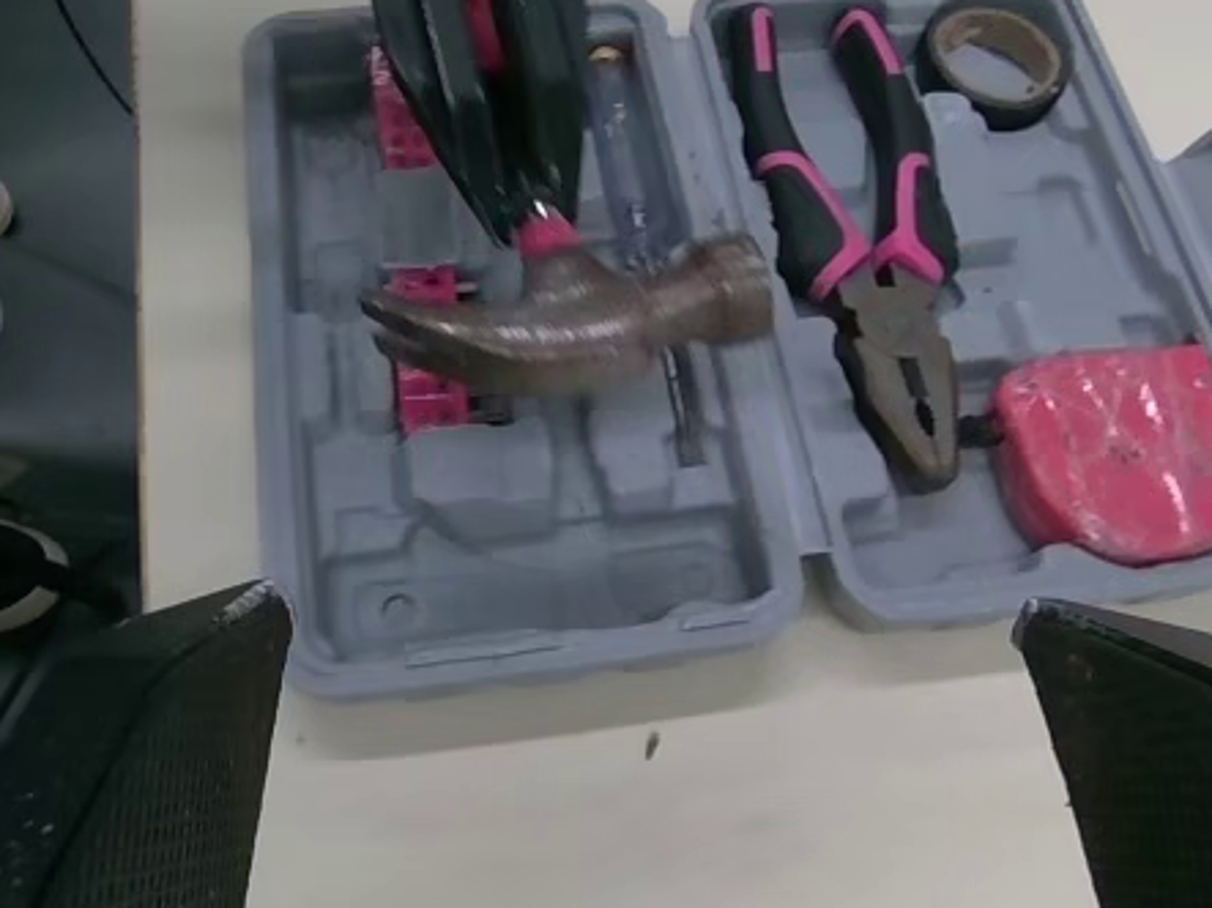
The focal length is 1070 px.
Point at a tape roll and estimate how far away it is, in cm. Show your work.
Location: (994, 56)
Endpoints: (936, 16), (1052, 103)
Size in the image = √((1052 − 936)² + (103 − 16)²) = 145 px
Physical size ≈ 4.3 cm
Depth = focal length × physical size / size in the image = 1070 × 4.3 / 145 = 31.7 cm
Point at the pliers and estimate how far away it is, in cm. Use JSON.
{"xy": [879, 247], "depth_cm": 28.0}
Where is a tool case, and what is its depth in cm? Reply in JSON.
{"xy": [502, 586], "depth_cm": 25.2}
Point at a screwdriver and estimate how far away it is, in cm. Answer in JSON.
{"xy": [636, 190], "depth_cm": 28.9}
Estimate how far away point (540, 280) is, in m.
0.199
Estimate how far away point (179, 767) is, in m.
0.073
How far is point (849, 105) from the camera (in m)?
0.316
